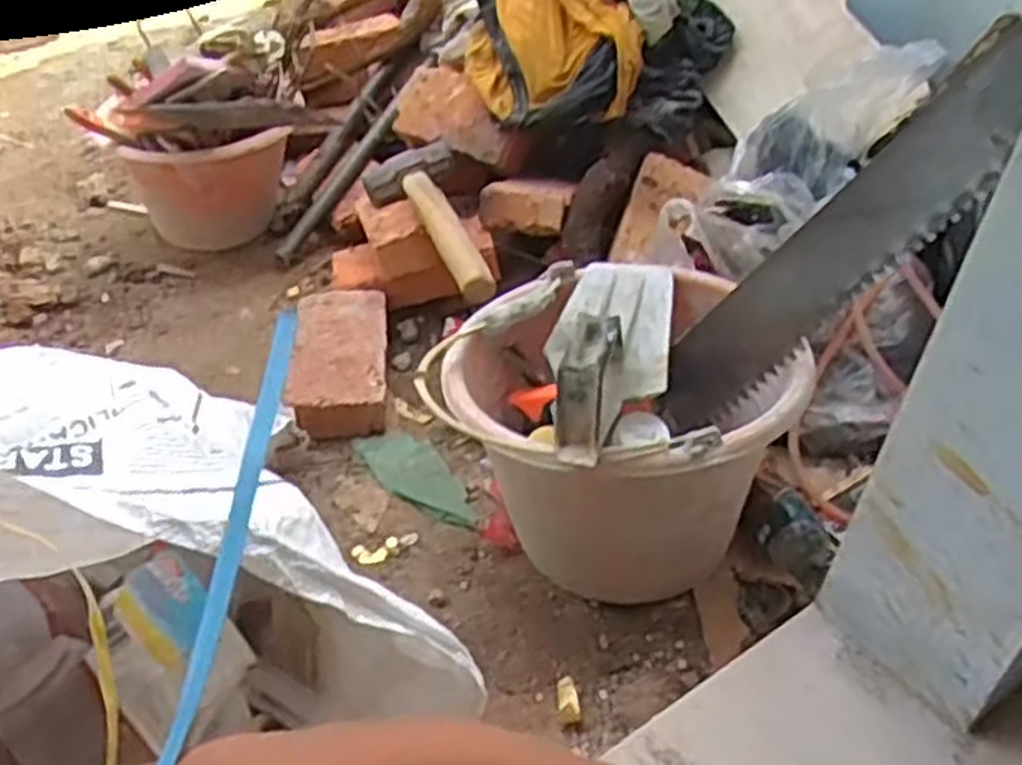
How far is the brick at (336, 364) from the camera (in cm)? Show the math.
Edge pixels: (336, 290), (336, 439)
Real size ~ 16.0 cm
Size in the image = 439 - 290 = 149 px
Focal length ~ 940 px
Distance from the camera = focal length * real size / size in the image = 940 * 16.0 / 149 = 100.9 cm
